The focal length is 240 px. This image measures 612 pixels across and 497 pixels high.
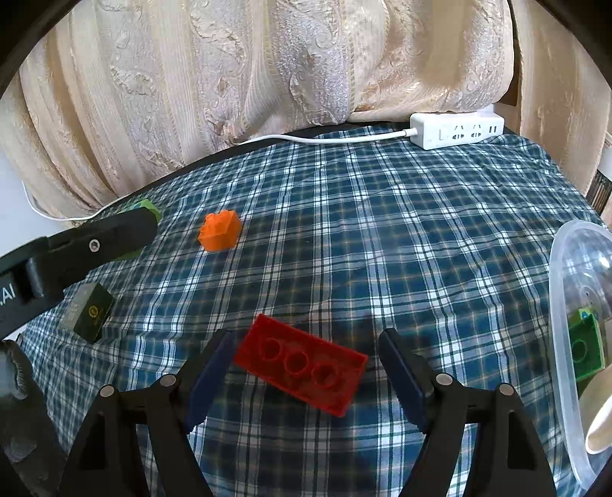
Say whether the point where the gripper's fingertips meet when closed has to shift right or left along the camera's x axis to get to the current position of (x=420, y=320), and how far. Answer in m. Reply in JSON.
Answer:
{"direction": "right", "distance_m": 0.066}

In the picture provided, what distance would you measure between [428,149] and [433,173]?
6.4cm

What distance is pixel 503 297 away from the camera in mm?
116

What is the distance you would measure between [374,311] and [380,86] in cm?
33.5

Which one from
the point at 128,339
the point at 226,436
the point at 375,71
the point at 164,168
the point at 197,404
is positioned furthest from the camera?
the point at 164,168

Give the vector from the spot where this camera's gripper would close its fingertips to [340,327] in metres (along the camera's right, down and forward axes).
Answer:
(0.018, -0.001, 0.008)

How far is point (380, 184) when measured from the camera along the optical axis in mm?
216

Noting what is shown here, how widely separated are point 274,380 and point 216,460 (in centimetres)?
7.0

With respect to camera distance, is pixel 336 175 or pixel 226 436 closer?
pixel 226 436

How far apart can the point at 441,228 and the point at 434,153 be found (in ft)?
0.476

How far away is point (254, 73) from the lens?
0.243 metres

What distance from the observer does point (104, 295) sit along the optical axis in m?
0.191

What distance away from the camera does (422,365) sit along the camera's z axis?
78mm

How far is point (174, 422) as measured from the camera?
5.1 cm

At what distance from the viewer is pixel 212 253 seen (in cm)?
20.7

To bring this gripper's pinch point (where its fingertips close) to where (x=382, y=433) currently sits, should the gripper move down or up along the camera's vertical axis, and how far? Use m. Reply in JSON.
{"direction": "down", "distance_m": 0.047}

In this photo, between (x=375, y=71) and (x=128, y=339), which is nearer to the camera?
(x=128, y=339)

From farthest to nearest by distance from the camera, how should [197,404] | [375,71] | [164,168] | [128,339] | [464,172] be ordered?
1. [164,168]
2. [375,71]
3. [464,172]
4. [128,339]
5. [197,404]

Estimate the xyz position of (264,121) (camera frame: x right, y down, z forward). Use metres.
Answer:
(-0.072, -0.245, 0.331)

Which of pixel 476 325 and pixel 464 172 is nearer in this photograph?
pixel 476 325

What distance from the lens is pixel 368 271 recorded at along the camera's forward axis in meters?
0.158

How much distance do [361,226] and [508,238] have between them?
0.130m

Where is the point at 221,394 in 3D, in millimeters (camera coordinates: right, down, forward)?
(-53, 78, 124)

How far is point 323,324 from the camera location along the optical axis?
0.141 metres

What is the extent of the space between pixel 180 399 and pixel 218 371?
1.01 inches

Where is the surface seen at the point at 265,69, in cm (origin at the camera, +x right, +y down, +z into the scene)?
(-5.6, -26.5, 22.7)

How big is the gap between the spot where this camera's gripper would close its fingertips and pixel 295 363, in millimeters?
25
